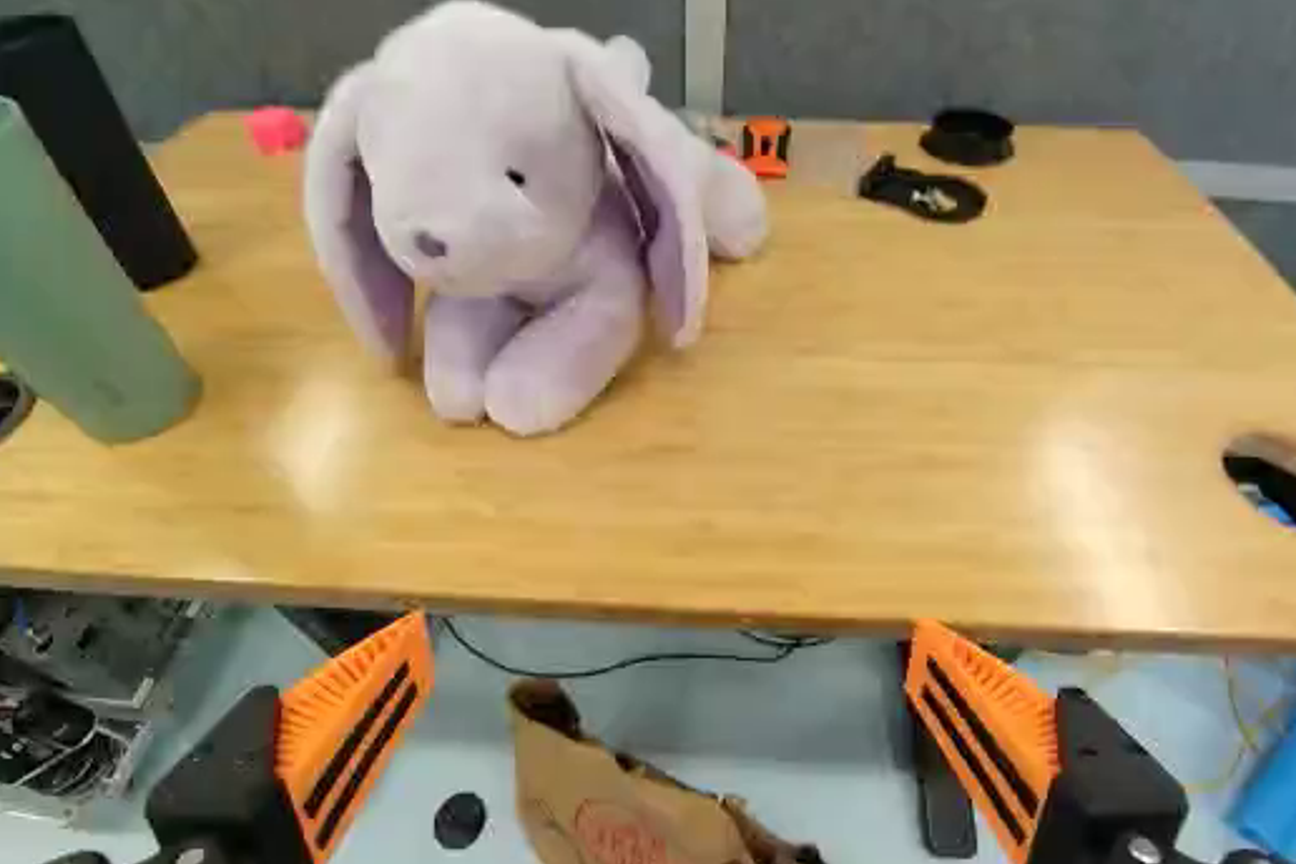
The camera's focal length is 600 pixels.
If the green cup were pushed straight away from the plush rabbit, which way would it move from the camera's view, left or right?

Left

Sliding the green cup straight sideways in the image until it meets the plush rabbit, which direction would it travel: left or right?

Right

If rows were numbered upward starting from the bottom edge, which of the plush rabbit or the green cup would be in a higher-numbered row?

The plush rabbit

